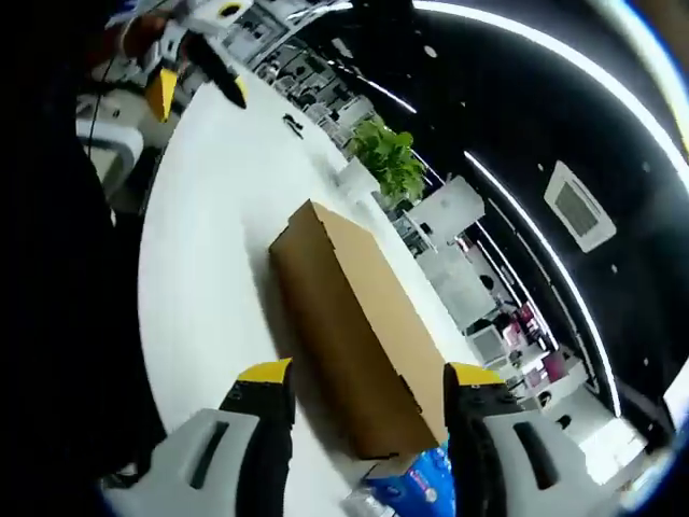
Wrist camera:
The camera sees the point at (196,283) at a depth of 10.6 cm.
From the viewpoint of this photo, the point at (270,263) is 17.6 cm away.
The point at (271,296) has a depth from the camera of 16.8 cm.
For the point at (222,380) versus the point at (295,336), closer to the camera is the point at (222,380).
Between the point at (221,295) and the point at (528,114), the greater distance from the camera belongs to the point at (528,114).
